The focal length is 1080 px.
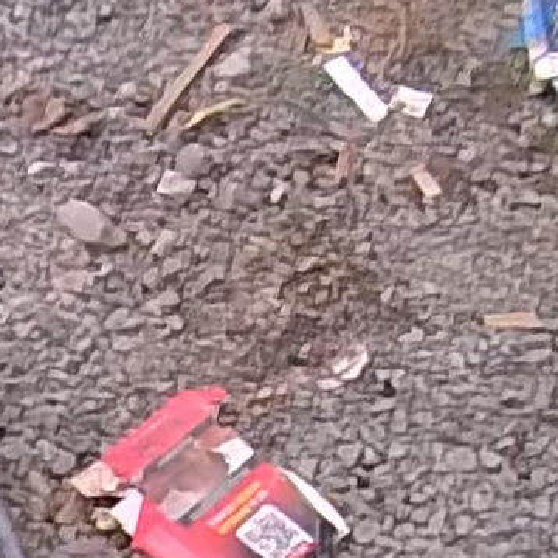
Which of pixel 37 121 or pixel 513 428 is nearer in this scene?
pixel 513 428

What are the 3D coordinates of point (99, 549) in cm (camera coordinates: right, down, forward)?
(-8.2, 12.4, 49.1)

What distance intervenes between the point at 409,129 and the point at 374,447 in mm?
234

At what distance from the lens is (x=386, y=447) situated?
0.536 m

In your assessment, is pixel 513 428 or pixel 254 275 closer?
pixel 513 428

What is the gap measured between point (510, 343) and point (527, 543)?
11.6 centimetres

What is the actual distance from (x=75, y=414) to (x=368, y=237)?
198mm

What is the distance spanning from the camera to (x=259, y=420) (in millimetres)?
548

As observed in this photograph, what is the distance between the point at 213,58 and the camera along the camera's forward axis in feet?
2.333

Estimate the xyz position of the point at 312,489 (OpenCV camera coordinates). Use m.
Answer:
(0.016, 0.101, 0.520)

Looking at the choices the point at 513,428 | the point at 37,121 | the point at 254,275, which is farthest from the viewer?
the point at 37,121

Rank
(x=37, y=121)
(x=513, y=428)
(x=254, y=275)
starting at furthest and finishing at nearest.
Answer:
(x=37, y=121) → (x=254, y=275) → (x=513, y=428)

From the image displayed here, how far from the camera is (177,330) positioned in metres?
0.585

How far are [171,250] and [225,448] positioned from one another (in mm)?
136

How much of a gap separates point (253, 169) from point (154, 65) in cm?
10.9

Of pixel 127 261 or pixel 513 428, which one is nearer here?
pixel 513 428

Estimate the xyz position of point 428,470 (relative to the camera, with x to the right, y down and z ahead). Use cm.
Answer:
(7.3, 9.3, 53.0)

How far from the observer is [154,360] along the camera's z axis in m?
0.568

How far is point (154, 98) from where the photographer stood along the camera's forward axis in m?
0.687

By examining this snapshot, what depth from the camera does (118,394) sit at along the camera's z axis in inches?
21.70

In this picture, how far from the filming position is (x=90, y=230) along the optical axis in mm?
615

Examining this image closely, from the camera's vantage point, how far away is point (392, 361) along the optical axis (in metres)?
0.569

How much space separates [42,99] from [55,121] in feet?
0.058
